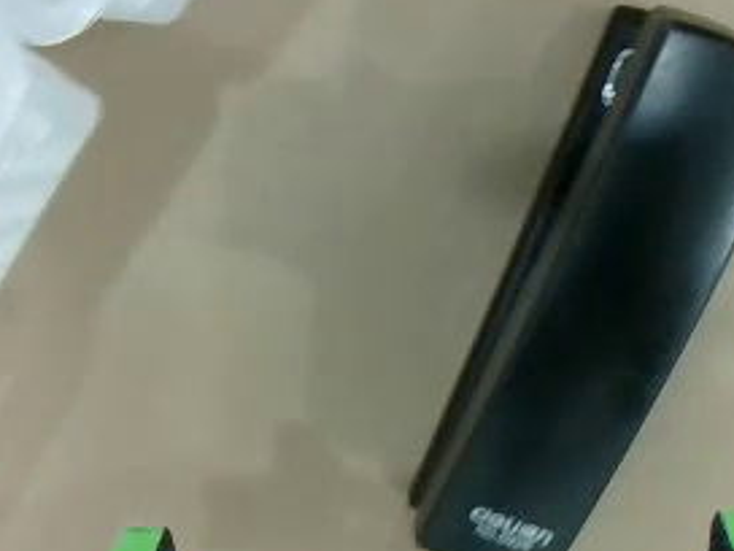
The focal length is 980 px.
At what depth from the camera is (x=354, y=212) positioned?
0.697ft

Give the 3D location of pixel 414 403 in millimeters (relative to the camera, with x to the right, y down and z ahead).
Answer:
(10, 28, 216)

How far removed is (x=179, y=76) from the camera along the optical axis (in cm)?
21.2

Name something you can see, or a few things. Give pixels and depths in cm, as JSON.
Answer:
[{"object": "slim black stapler", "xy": [622, 298], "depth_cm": 16.2}]

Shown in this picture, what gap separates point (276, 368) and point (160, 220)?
42 millimetres

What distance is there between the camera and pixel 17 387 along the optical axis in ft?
0.729

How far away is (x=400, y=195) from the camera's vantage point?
0.211 meters

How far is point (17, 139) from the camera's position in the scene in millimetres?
155

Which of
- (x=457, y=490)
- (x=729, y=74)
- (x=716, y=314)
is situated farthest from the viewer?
(x=716, y=314)

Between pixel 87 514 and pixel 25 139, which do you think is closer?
pixel 25 139

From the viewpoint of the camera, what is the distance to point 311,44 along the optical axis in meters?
0.209

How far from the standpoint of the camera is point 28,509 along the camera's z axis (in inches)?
8.87

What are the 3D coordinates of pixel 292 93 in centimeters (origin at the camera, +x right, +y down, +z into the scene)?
(-1.6, -3.9, 21.0)

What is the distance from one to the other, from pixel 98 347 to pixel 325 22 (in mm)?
89

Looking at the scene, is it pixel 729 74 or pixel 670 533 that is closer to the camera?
pixel 729 74

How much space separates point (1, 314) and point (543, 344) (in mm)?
128

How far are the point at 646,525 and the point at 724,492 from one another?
0.020m

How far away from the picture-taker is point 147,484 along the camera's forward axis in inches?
8.76
